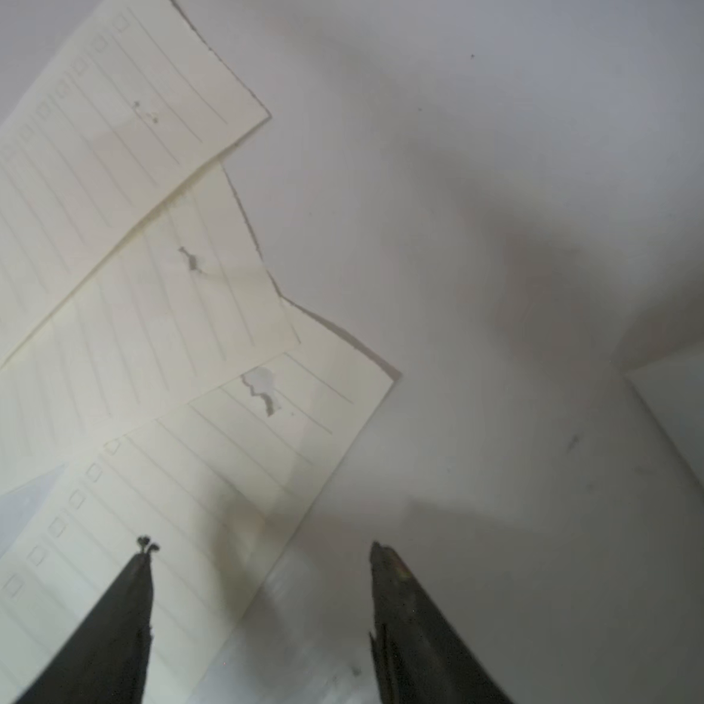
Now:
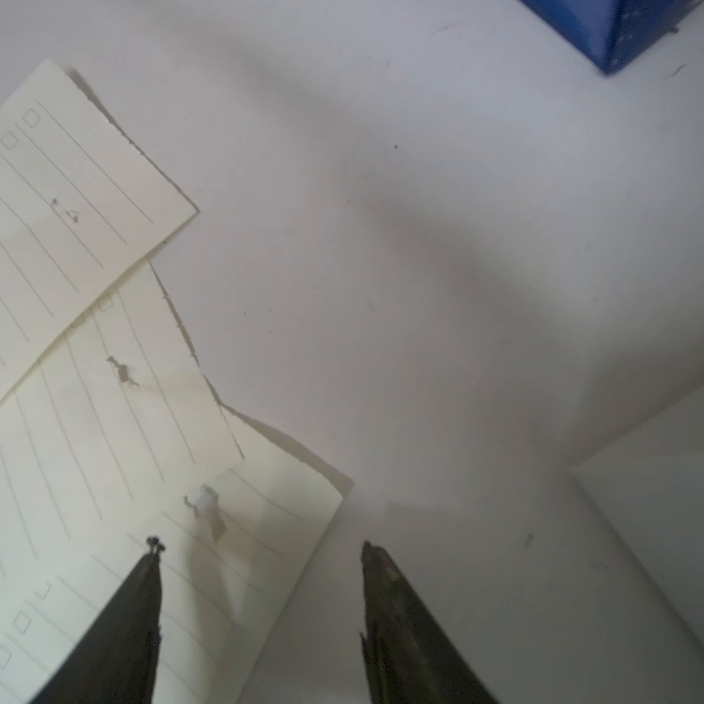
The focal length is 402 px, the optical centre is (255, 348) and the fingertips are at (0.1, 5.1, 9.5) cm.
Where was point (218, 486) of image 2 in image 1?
[274, 367]
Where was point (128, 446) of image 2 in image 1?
[194, 328]
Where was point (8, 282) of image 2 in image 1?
[93, 177]
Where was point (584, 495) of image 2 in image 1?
[638, 399]
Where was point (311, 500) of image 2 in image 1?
[361, 385]
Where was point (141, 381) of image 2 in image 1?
[208, 270]
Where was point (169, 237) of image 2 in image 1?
[241, 139]
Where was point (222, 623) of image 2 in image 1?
[272, 486]
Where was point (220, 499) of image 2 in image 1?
[276, 379]
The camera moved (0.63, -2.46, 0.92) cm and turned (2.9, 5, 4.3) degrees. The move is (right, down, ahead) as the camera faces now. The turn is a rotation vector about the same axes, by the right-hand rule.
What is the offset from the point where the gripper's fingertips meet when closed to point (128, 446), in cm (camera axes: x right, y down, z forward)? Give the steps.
Same point in image 1: (194, 328)
Lens distortion: small
Corrected for the turn = (194, 328) rotated by (-2.9, -5, -4.3) degrees = (157, 354)
Shift in y = 354 − 446 = -92 px
Pixels from centre = 354 − 348 = 6 px
Depth = (focal length × move down − pixels from centre × move ahead) ÷ shift = (402 × (-2.46) − 6 × 0.92) ÷ (-92) = (-988.92 − 5.52) ÷ (-92) = -994.44 ÷ (-92) = 10.8 cm
Right of the camera = (x − centre x) × depth ÷ focal length = (128 − 255) × 10.8 ÷ 402 = -3.4 cm
Down from the camera = (y − centre y) × depth ÷ focal length = (446 − 348) × 10.8 ÷ 402 = 2.6 cm
Offset = (right, down, depth) − fingertips = (-3.4, 2.6, 10.8) − (0.1, 5.1, 9.5) = (-3.5, -2.5, 1.3) cm
Between the fingers? no
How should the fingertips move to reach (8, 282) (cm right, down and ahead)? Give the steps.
Same point in image 1: (93, 177)
Lens distortion: small, but non-square pixels can throw off triangulation
Depth by eye ≈ 12.9 cm
Right of the camera = (x − centre x) × depth ÷ focal length = (8 − 255) × 12.9 ÷ 402 = -7.9 cm
Down from the camera = (y − centre y) × depth ÷ focal length = (282 − 348) × 12.9 ÷ 402 = -2.1 cm
Offset = (right, down, depth) − fingertips = (-7.9, -2.1, 12.9) − (0.1, 5.1, 9.5) = (-8.0, -7.2, 3.4) cm
Between the fingers? no
